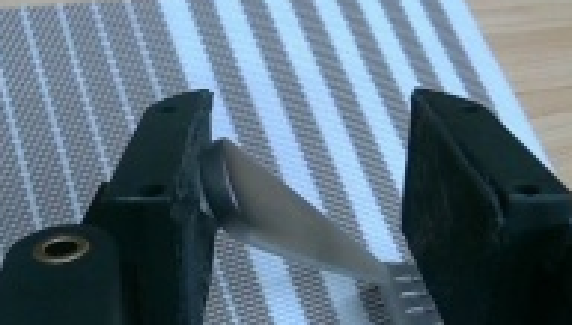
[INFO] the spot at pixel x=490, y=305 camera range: 83 millimetres
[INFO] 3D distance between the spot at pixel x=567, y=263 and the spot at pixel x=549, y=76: 261 millimetres
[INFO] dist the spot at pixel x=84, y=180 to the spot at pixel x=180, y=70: 58 millimetres
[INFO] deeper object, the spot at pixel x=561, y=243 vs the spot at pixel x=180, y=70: the spot at pixel x=180, y=70
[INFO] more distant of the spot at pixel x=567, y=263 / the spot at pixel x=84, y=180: the spot at pixel x=84, y=180
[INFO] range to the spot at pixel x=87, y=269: 71 millimetres
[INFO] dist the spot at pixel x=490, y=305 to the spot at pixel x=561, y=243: 12 millimetres
